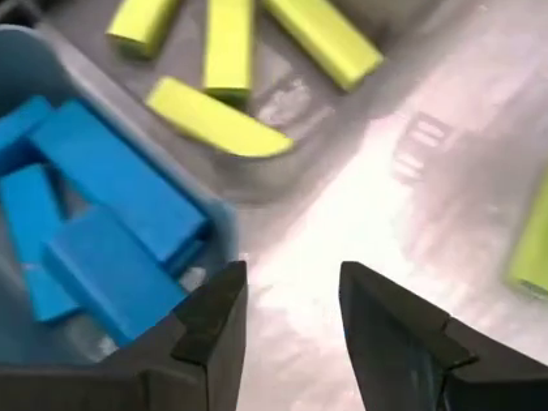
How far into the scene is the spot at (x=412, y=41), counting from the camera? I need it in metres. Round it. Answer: approximately 0.26 metres
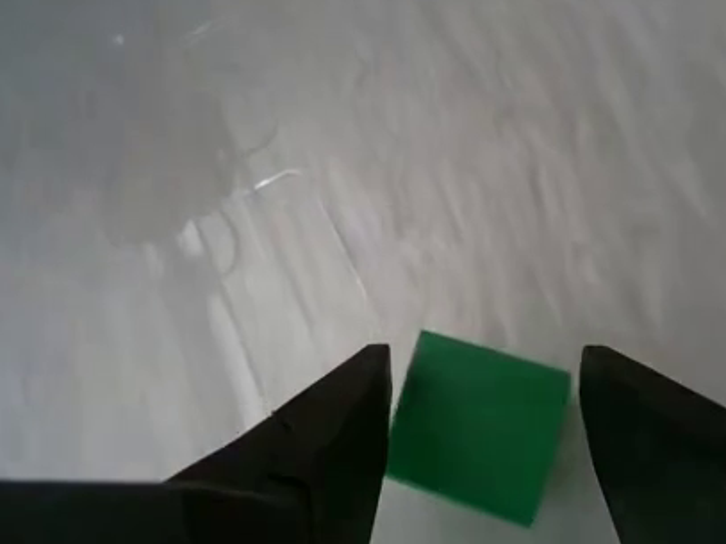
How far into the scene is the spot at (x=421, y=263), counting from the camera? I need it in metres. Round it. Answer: approximately 0.15 metres
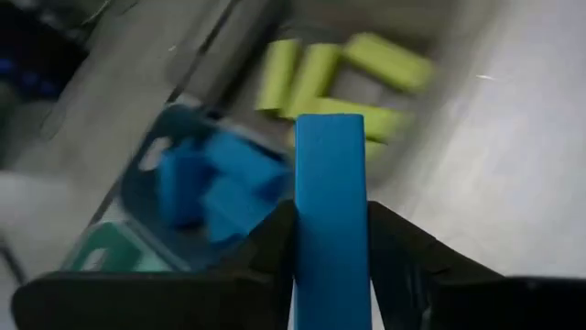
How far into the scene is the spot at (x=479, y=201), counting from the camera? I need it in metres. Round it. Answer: approximately 0.20 metres
